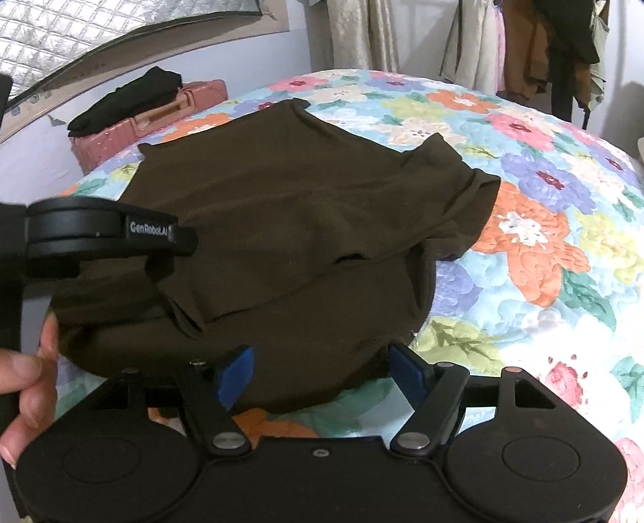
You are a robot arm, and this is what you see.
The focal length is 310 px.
Question: Let me check the distance from pixel column 195, row 401 to pixel column 168, row 234.
A. 10 centimeters
B. 6 centimeters
Answer: A

Question: What's the z-distance of pixel column 92, row 234 from the camera?
A. 18 centimeters
B. 9 centimeters
C. 39 centimeters
Answer: B

Question: Looking at this photo, what's the depth of pixel column 204, row 38?
A. 16 centimeters
B. 28 centimeters
C. 49 centimeters
D. 86 centimeters
Answer: D

Question: distance camera pixel column 168, row 234
A. 14 centimeters
B. 30 centimeters
Answer: A

Question: Pixel column 505, row 160: how much farther than pixel column 586, row 298?
A. 7 centimeters
B. 4 centimeters
C. 17 centimeters
D. 11 centimeters
Answer: C

Question: Please verify whether the lens is less than 10 centimeters from pixel column 107, row 447.
A. Yes
B. No
Answer: A

